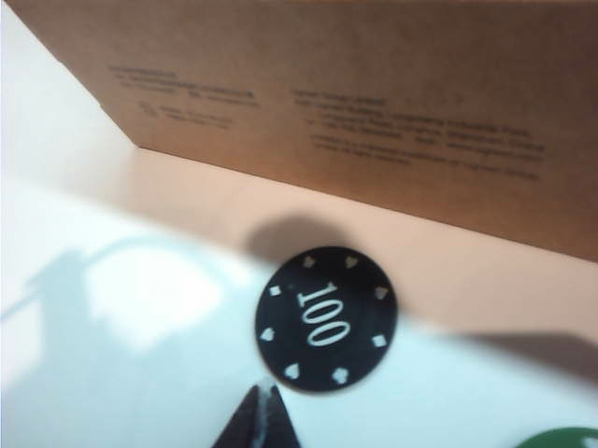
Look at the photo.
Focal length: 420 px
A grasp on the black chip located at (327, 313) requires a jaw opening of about 4 cm.
